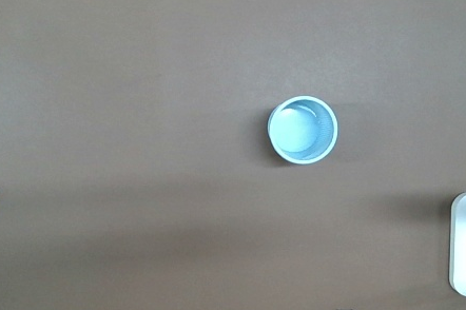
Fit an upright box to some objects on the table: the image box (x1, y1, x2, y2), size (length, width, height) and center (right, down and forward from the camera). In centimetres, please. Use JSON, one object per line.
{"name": "light blue cup", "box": [268, 96, 337, 164], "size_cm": [9.3, 8.6, 7.8], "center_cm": [9.8, -3.6, 59.5]}

